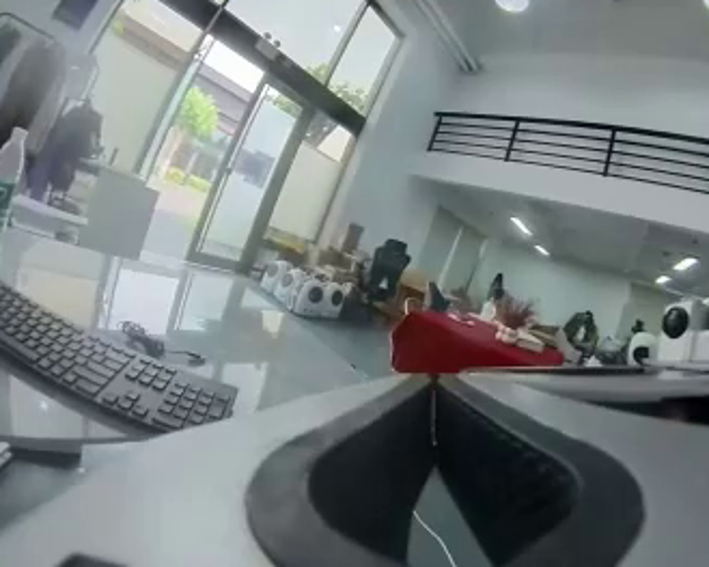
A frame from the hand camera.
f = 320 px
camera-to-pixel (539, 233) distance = 514 centimetres
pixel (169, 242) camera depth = 343 centimetres
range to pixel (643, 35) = 247 centimetres
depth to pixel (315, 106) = 380 centimetres
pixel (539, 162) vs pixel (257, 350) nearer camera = pixel (257, 350)
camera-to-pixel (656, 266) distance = 396 centimetres
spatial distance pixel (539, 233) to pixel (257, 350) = 573 centimetres
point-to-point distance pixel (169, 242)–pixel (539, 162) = 463 centimetres
